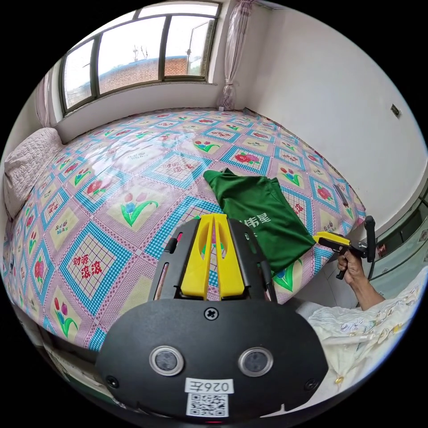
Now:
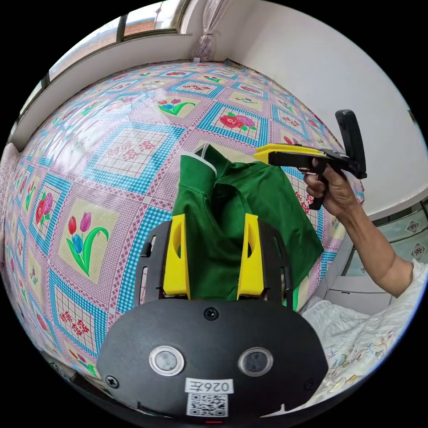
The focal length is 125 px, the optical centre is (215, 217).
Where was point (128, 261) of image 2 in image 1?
[167, 219]
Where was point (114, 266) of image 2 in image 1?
[156, 221]
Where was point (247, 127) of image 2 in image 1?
[253, 162]
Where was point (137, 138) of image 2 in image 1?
[182, 161]
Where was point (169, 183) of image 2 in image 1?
[201, 186]
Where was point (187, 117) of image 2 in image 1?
[214, 153]
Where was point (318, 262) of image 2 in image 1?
[310, 254]
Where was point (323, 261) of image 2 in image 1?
[316, 256]
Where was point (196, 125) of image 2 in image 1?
[219, 159]
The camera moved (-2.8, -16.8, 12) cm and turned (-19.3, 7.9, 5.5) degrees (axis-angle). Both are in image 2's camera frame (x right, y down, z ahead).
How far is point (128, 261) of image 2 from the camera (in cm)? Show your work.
In image 1: (167, 219)
Lens distortion: too large to triangulate
Depth by eye ≈ 18.7 cm
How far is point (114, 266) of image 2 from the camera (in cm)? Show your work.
In image 1: (156, 221)
Lens distortion: too large to triangulate
Depth by eye ≈ 17.8 cm
